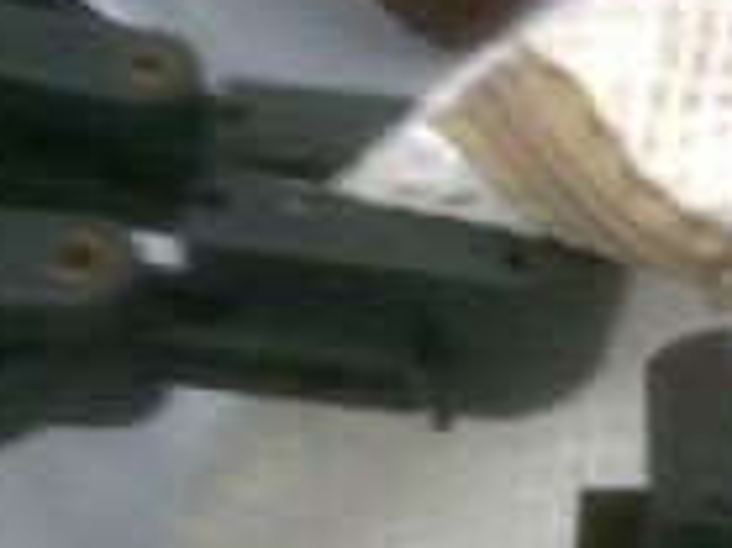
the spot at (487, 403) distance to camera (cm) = 10
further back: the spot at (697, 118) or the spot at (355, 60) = spot at (355, 60)
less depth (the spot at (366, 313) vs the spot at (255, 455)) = spot at (366, 313)
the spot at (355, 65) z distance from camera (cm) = 24
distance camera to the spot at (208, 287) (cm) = 12
